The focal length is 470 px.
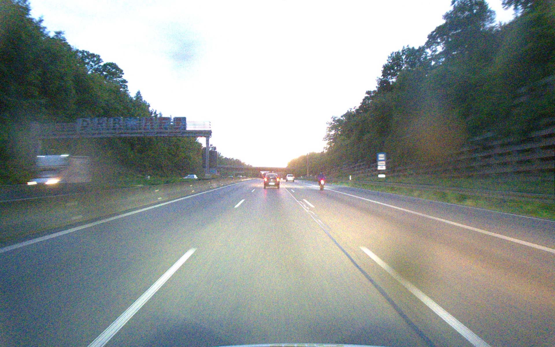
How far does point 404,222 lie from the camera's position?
47.0 feet

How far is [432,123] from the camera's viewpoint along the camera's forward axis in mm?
44373

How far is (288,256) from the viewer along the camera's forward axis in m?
8.56

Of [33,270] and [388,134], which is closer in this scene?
[33,270]

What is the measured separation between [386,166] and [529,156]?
32.8m

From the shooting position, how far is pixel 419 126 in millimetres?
48084

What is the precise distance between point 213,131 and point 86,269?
4870 cm

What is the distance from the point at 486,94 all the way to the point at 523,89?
5185 millimetres

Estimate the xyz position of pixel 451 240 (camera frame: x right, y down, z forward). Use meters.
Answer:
(3.82, 1.50, 10.50)

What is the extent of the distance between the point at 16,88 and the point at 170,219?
186ft

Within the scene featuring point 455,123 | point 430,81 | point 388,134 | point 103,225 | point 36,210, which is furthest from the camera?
point 388,134

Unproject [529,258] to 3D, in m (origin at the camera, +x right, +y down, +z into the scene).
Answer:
(4.45, 1.50, 8.38)

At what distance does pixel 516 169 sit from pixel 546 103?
426 cm

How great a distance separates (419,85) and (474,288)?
48.4 m

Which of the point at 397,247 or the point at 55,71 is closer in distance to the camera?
the point at 397,247

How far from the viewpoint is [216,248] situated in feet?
30.4

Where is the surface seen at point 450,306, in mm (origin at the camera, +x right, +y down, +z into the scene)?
(1953, 1498, 5423)

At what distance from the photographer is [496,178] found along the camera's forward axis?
29732 millimetres

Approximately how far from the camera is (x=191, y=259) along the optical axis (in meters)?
8.20

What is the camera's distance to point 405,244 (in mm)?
9992

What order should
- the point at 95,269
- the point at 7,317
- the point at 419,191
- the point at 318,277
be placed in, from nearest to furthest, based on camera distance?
1. the point at 7,317
2. the point at 318,277
3. the point at 95,269
4. the point at 419,191

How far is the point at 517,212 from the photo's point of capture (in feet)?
59.2

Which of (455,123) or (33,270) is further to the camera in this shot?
(455,123)
